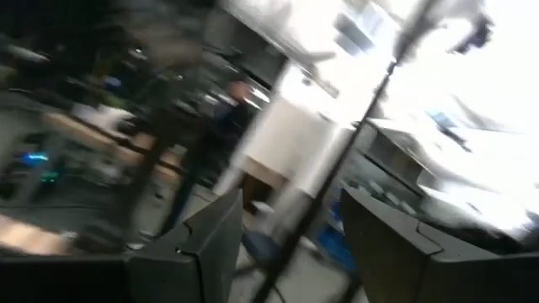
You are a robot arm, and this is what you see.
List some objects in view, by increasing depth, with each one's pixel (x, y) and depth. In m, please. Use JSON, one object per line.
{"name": "wooden table", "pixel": [18, 236], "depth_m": 0.561}
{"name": "black metal pole", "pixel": [289, 247], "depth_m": 0.626}
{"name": "wooden table", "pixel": [67, 127], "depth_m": 1.508}
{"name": "black metal pole", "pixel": [197, 158], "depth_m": 1.947}

